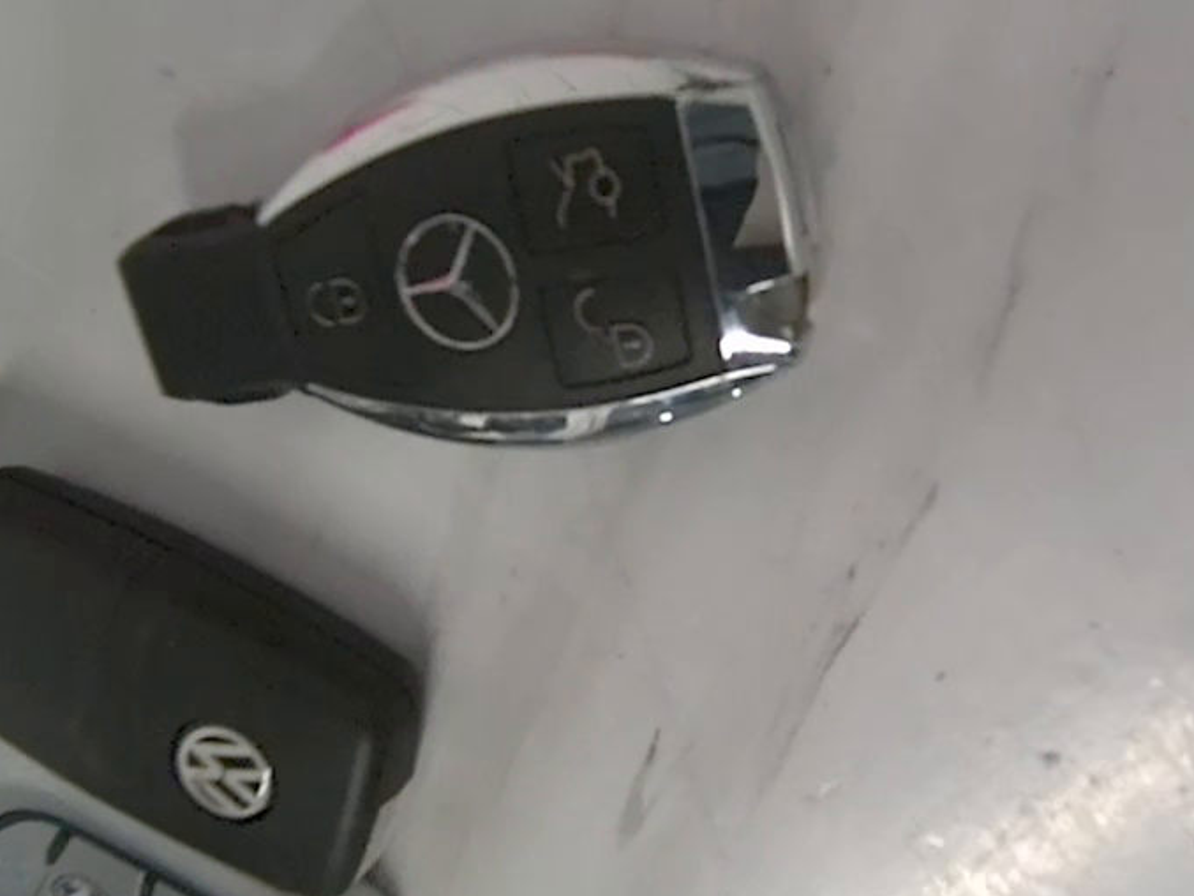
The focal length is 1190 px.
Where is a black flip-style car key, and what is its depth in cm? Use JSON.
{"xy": [124, 651], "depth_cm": 13.8}
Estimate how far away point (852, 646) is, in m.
0.14
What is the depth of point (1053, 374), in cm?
12.1
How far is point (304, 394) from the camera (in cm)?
12.8
